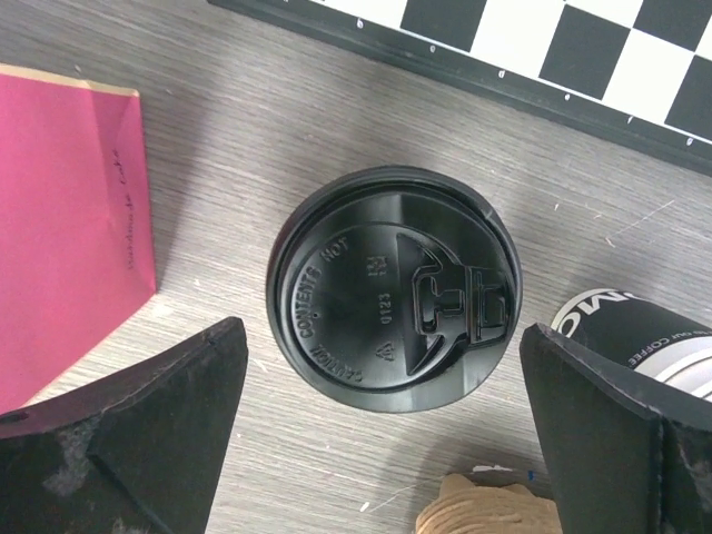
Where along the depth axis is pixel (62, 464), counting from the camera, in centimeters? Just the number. 6.9
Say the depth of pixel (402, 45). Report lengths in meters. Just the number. 0.226
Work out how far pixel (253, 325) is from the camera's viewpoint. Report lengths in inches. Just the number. 11.3
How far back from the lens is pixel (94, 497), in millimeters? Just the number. 76
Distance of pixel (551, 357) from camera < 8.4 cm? No
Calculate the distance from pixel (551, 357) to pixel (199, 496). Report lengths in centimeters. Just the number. 9.2
